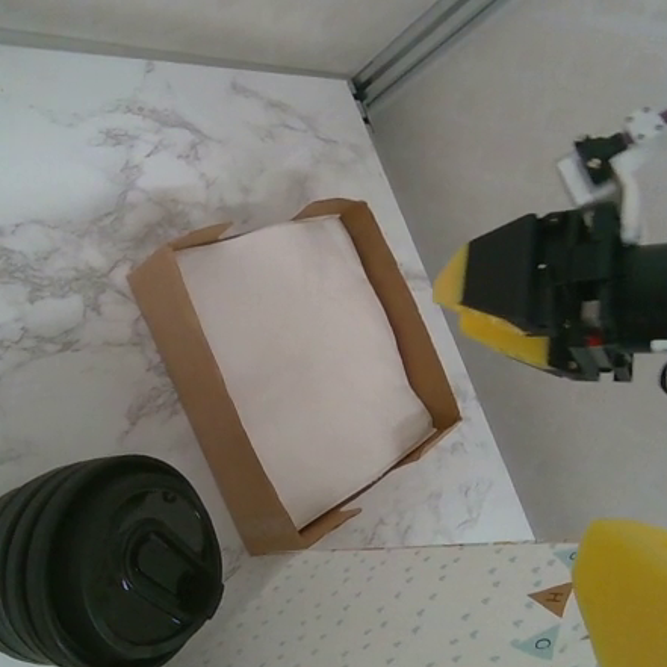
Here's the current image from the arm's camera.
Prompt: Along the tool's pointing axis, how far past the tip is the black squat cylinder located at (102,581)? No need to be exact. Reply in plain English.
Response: The approach-axis offset between the TCP and the black squat cylinder located at (102,581) is 8 cm.

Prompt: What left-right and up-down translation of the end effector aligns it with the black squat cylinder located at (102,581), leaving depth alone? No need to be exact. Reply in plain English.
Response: For a straight-on approach to the black squat cylinder located at (102,581), shift the end effector 7 cm to the left and 11 cm down.

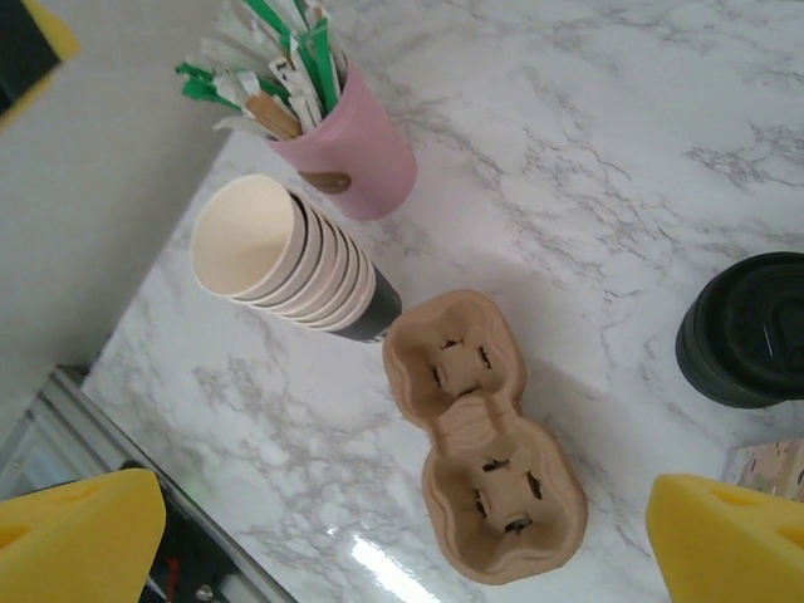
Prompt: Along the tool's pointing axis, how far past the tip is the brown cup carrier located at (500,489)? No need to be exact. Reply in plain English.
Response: The approach-axis offset between the TCP and the brown cup carrier located at (500,489) is 22 cm.

